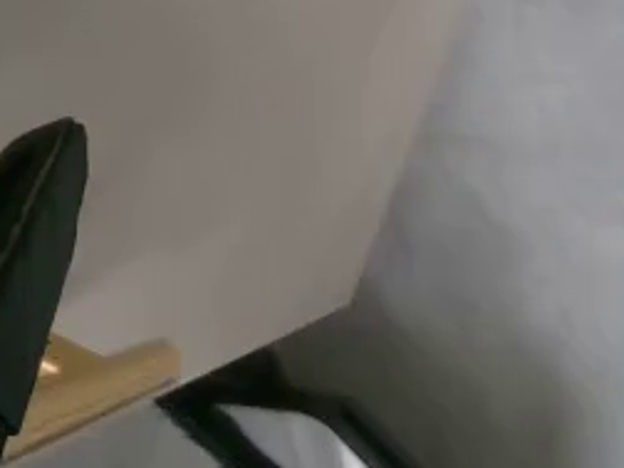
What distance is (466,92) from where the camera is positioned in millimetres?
759

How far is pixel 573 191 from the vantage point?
2.408 ft

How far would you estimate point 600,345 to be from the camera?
2.403 ft

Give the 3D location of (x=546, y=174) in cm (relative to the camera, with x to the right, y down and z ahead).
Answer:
(21.8, -5.5, 74.0)

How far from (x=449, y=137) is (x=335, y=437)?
336 millimetres

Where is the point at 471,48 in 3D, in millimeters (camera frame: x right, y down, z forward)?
(153, -177, 755)

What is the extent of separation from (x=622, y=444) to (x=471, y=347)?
15.7cm

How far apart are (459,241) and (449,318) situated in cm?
7.3

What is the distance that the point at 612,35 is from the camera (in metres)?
0.72

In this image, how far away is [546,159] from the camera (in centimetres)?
73.9

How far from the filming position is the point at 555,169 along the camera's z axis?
2.421 feet

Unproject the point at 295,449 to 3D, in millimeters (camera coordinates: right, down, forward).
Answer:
(-10, 141, 546)

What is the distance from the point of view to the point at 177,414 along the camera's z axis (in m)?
0.56

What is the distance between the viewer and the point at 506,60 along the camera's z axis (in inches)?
29.43

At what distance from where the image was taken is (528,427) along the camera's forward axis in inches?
29.71
